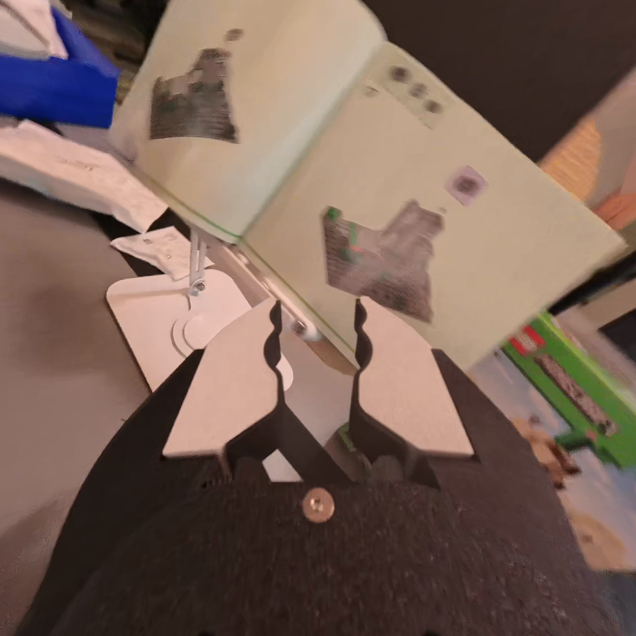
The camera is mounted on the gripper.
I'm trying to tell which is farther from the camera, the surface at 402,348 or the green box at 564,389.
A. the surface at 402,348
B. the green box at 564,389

B.

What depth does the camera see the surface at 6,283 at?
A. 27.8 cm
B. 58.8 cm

A.

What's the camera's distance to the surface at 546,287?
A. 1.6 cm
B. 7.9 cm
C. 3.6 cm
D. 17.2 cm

D.

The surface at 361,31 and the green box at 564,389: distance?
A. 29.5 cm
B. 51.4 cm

A.

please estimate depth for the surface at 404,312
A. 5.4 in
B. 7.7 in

B.

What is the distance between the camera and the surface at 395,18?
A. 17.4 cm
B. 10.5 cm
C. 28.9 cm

A.

